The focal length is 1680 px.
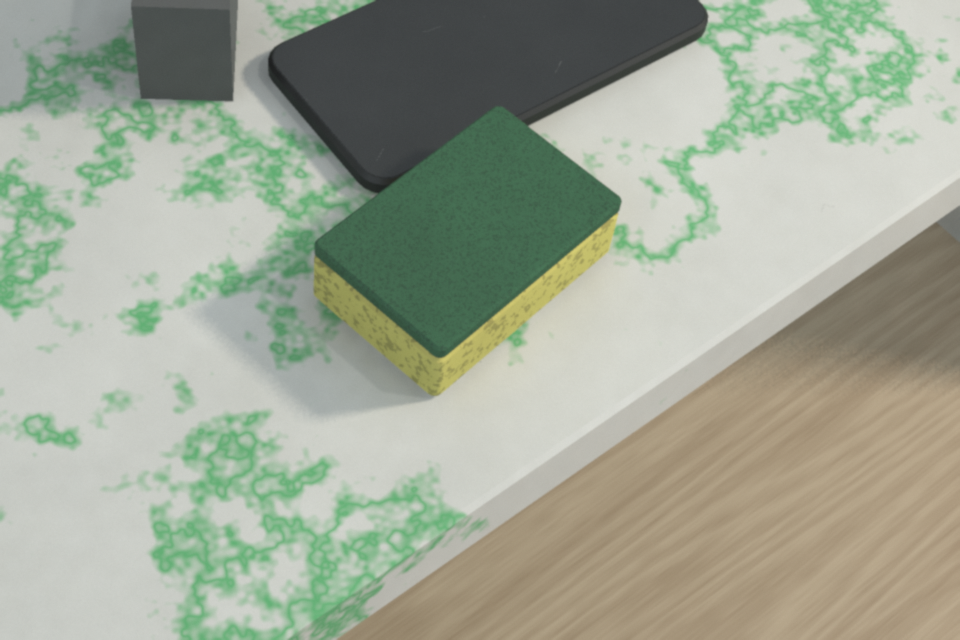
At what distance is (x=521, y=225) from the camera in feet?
1.81

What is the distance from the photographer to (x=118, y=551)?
0.50 meters

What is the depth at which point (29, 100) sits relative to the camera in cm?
59.9

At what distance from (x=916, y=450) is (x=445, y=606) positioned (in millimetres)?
404

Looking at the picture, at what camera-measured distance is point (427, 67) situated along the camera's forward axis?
615 mm

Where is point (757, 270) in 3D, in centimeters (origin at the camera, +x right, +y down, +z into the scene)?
(9.7, -1.7, 58.7)

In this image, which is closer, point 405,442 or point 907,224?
point 405,442

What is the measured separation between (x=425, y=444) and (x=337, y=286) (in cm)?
5.9

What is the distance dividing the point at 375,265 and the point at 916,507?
87.6 cm

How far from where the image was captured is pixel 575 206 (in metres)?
0.56

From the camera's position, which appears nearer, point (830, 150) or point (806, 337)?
point (830, 150)

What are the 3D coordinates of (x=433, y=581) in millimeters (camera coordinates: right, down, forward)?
(-34, 192, 1237)

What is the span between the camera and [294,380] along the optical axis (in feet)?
1.78

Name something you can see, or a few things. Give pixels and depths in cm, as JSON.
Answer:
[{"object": "phone", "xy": [462, 68], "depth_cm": 61.6}]

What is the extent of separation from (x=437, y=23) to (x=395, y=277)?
13.6cm

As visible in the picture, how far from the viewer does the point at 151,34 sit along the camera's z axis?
22.74 inches

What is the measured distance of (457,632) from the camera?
121.6cm
